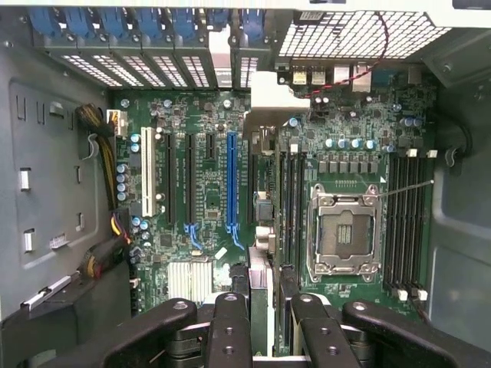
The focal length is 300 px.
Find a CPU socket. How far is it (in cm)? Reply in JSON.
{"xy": [343, 221], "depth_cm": 30.6}
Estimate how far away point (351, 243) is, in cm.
30.8
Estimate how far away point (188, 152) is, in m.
0.294
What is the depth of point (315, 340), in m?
0.079
